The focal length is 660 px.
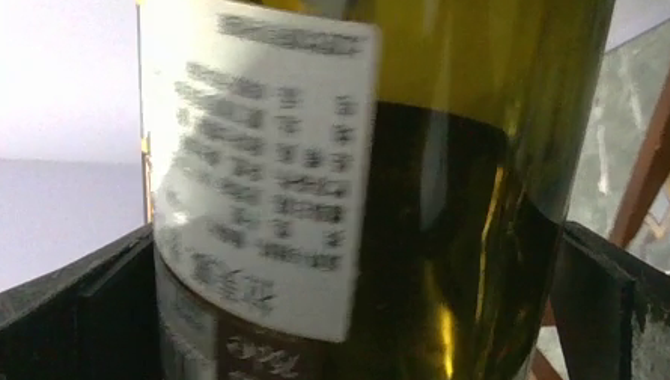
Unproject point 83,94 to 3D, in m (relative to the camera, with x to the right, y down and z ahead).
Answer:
(-0.272, -0.105, 0.732)

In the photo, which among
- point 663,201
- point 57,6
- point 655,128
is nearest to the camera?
point 663,201

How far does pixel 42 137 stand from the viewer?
2.617 ft

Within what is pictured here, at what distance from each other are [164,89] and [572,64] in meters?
0.056

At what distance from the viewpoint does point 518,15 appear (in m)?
0.078

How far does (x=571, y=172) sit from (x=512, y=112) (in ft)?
0.081

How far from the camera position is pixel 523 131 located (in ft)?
0.283

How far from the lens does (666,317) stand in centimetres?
8.3

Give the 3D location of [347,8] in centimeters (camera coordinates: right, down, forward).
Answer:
(0.2, -2.1, 7.5)

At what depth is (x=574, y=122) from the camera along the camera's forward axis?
9.4cm

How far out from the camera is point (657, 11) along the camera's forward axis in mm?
384

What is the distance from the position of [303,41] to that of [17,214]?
840mm

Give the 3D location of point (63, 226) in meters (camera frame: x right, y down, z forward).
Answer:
(-0.330, 0.044, 0.838)

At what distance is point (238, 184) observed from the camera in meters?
0.087

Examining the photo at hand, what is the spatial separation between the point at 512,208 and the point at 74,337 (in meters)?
0.068

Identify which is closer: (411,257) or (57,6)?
(411,257)

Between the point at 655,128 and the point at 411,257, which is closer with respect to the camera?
the point at 411,257

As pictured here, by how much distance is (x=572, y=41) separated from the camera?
0.085m

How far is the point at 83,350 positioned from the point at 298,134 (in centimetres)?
5.2

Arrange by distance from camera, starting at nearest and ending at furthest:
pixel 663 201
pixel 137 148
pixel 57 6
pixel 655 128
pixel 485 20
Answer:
pixel 485 20 → pixel 663 201 → pixel 655 128 → pixel 57 6 → pixel 137 148

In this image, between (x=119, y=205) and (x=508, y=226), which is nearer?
(x=508, y=226)

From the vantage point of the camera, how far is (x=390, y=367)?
0.097 metres

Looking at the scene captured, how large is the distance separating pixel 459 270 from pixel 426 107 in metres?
0.026
